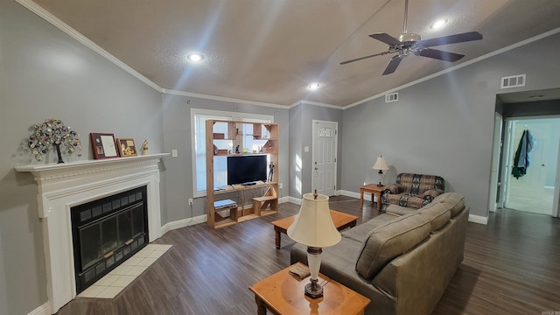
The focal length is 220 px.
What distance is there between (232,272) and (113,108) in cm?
244

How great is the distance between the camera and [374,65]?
12.4ft

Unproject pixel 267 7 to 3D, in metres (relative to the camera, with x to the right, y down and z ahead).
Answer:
(-0.12, -1.42, 2.09)

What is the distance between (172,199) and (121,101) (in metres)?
1.82

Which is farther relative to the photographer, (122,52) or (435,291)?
(122,52)

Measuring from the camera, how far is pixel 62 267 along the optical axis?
2.04 m

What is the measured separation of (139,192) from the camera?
3143 millimetres

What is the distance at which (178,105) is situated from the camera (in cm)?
388

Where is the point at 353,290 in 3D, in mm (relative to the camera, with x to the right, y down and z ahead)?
(531, 952, 1581)

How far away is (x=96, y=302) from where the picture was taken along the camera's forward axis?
2.11m

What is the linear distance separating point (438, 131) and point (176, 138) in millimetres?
5204

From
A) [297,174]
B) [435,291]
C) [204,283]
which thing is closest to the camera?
[435,291]

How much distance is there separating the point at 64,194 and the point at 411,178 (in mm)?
5627

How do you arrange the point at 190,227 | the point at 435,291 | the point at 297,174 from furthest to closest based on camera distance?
the point at 297,174
the point at 190,227
the point at 435,291

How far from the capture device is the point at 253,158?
452cm

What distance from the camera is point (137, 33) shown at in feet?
7.33

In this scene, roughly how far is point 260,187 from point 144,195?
2.34m

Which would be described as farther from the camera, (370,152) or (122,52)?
(370,152)

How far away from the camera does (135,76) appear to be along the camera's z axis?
301cm

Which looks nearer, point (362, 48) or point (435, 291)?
point (435, 291)

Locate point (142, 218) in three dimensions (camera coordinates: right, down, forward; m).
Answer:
(-2.02, 0.89, 3.23)

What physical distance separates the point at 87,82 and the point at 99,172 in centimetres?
96

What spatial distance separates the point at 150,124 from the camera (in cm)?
338
